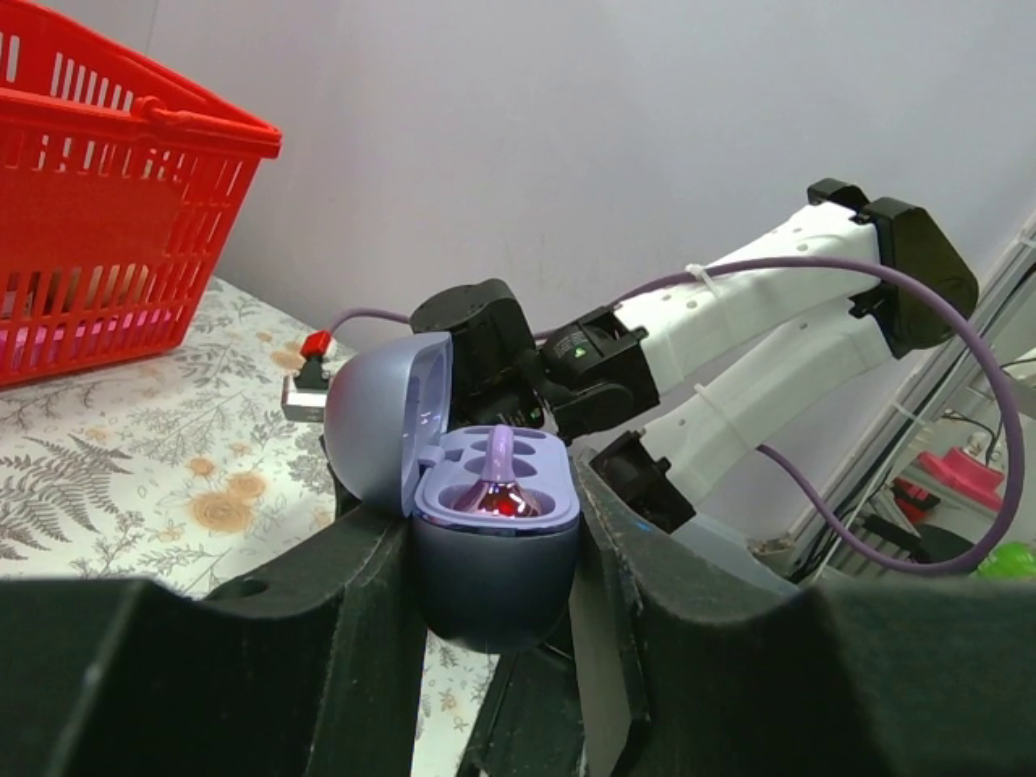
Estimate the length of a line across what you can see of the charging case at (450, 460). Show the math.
Real span: about 5.3 cm
Endpoints: (380, 347), (553, 628)
Apparent span = sqrt((553 - 380)^2 + (628 - 347)^2) = 330 px
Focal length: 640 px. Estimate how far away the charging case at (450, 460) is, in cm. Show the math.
Depth = focal length * real span / apparent span = 640 * 5.3 / 330 = 10.3 cm
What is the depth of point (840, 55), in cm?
64.0
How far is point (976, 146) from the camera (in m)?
0.639
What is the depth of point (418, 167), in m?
0.777
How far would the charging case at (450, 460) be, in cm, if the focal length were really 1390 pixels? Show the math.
Depth = focal length * real span / apparent span = 1390 * 5.3 / 330 = 22.3 cm
